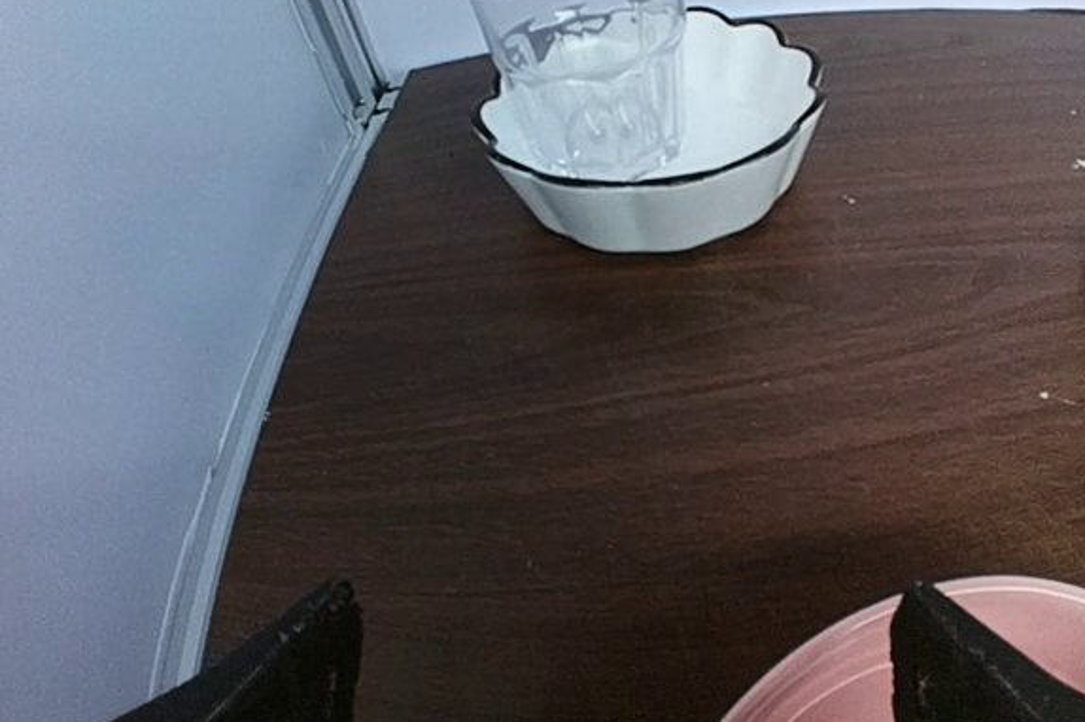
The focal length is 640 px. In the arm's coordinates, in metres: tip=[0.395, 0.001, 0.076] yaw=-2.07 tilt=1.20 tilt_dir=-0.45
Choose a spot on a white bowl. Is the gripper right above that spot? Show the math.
White bowl: at (753, 103)
Where the gripper would land: (664, 686)
Error right in the image ≈ 0.051 m
Error up in the image ≈ 0.228 m
Image right, in the arm's axes = (cos(yaw), sin(yaw)) = (cos(-2.07), sin(-2.07)) = (-0.479, -0.878)
Image up, in the arm's axes = (-sin(yaw), cos(yaw)) = (0.878, -0.479)
Move = error right × image right + error up × image up = 0.051 × (-0.479, -0.878) + 0.228 × (0.878, -0.479) = (0.176, -0.154) m
New position = tip + move = (0.395, 0.001) + (0.176, -0.154) = (0.571, -0.153) m
Distance to move = √(0.176² + (-0.154)²) = 0.234 m
Lined up (within 0.02 m)? 0.234 ≥ 0.02, so no
